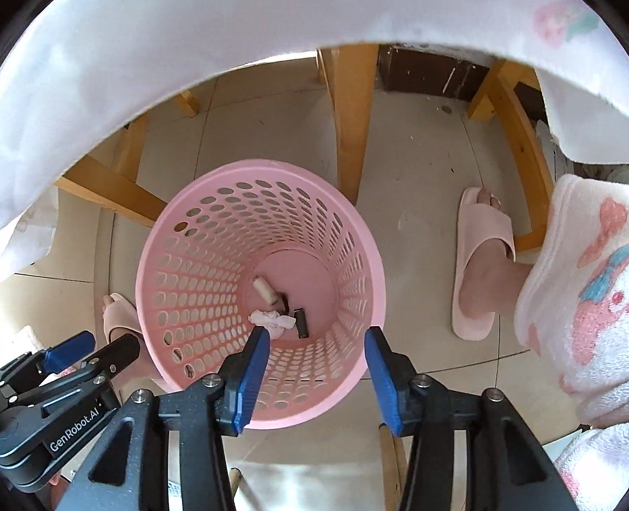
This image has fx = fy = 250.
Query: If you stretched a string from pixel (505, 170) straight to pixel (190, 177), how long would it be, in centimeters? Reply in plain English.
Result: approx 67.7 centimeters
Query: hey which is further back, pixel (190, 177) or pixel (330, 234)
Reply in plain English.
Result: Pixel (190, 177) is farther.
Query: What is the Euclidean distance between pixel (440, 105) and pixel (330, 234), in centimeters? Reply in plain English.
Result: About 44.8 centimeters.
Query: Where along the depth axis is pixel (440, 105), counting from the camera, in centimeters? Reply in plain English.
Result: Roughly 44.4 centimeters.
